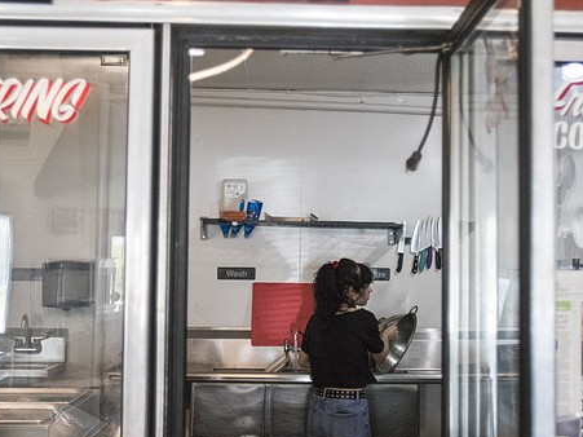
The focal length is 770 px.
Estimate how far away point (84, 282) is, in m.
2.115
